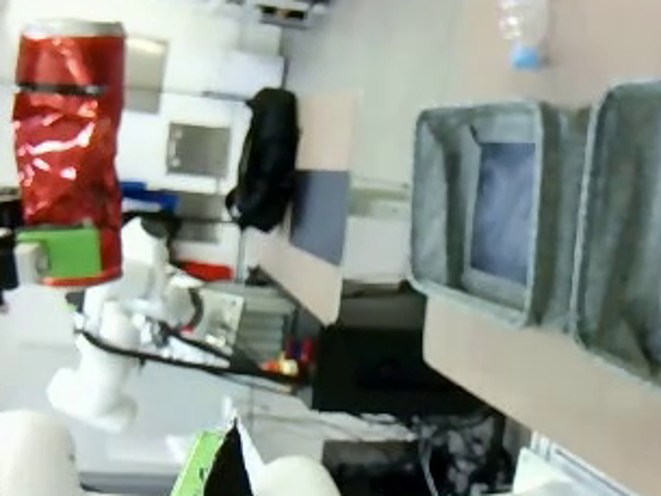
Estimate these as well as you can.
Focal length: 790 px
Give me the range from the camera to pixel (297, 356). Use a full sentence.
The distance between the lens and pixel (297, 356) is 2.07 metres.
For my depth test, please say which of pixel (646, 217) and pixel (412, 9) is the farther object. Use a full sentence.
Between pixel (646, 217) and pixel (412, 9), the greater distance from the camera belongs to pixel (412, 9).
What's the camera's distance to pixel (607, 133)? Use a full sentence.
Along the camera's viewing axis, pixel (607, 133) is 0.61 metres out.
